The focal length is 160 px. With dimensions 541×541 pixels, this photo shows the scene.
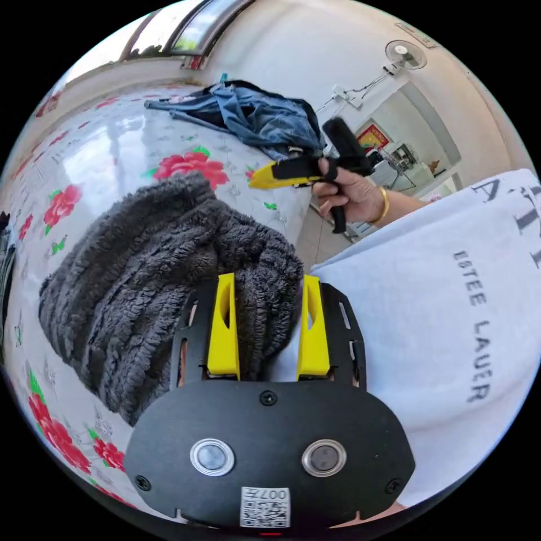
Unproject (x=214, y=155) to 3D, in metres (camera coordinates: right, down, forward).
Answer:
(-0.172, -0.356, 0.377)

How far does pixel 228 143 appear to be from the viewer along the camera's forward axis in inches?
17.50

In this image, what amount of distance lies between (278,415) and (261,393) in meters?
0.010

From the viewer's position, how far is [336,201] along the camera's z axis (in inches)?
7.80

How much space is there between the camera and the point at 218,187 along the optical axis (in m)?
0.333

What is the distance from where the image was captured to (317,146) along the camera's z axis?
2.034ft

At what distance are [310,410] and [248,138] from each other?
738 mm

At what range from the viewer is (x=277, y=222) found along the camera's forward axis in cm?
39.2

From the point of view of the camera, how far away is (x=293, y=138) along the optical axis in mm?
540

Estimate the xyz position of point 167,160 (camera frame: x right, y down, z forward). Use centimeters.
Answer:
(-27.1, -29.8, 29.3)

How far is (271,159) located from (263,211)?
0.332m

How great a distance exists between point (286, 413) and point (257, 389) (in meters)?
0.013

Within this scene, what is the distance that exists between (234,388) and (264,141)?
739 mm

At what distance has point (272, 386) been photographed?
50 millimetres

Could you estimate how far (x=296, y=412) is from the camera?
0.136ft

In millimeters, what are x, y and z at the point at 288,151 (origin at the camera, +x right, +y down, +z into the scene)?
(71, -528, 560)

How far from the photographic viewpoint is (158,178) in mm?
264
